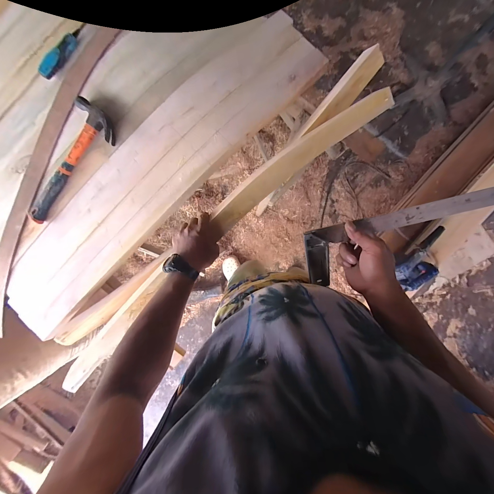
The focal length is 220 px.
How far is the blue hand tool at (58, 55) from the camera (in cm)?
56.3
